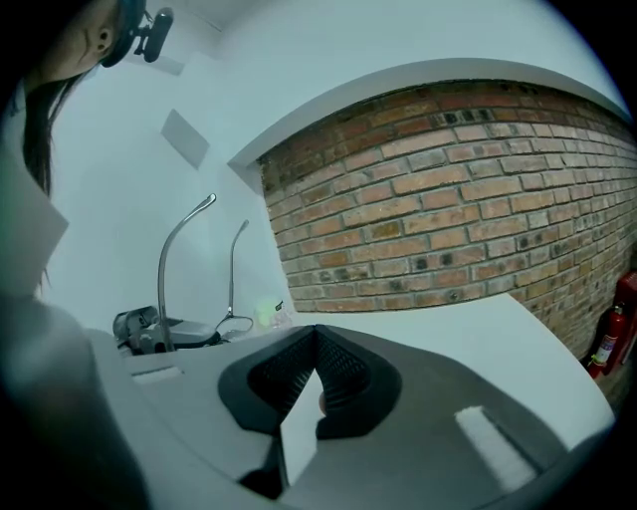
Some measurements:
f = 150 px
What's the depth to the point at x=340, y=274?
20.2 inches
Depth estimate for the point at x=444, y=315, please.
13.3 inches
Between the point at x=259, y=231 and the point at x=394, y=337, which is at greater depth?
the point at x=259, y=231
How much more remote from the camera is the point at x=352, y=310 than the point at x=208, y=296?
3.9 inches
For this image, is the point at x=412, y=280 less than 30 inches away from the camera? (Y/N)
Y
